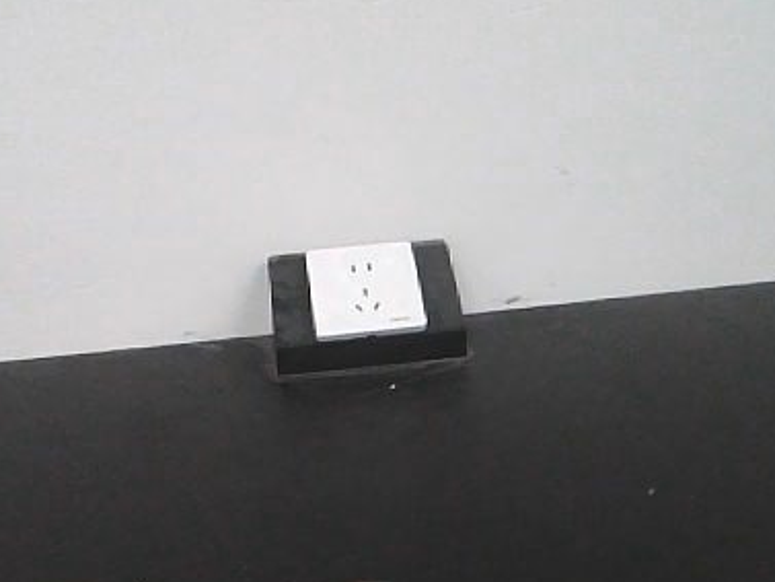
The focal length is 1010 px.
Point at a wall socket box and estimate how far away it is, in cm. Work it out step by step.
Location: (354, 307)
Endpoints: (274, 318), (457, 295)
Apparent span = sqrt((457 - 274)^2 + (318 - 295)^2) = 184 px
Real span: about 14.3 cm
Depth = focal length * real span / apparent span = 1010 * 14.3 / 184 = 78.5 cm
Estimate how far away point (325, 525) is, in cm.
58.0
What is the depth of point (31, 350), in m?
0.837
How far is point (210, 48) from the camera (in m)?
0.745
